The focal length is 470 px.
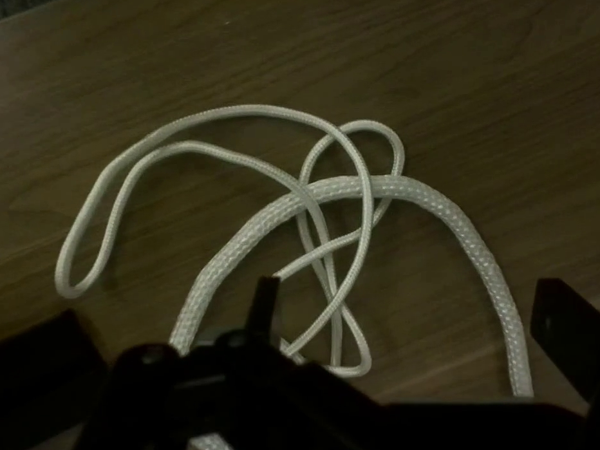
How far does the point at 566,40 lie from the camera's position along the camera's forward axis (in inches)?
11.41

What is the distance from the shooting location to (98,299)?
0.298 meters

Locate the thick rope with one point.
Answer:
(476, 249)

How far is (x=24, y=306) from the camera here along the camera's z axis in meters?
0.297

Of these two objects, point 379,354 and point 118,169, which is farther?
point 379,354

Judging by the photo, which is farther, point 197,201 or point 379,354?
point 379,354

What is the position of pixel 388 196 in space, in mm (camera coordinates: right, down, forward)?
(53, -17, 280)

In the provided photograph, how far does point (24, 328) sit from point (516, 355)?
0.312 meters

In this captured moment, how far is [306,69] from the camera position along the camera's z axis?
283 millimetres

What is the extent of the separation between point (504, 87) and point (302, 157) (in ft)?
0.442

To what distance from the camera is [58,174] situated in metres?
0.285

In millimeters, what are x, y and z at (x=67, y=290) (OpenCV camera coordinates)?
(-134, 37, 278)

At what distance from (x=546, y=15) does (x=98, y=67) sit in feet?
0.889

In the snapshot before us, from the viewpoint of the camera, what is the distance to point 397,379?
12.55 inches

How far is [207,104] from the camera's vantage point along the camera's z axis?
0.928ft

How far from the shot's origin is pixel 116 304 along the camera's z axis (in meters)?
0.299

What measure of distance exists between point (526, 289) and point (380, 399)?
0.125 metres
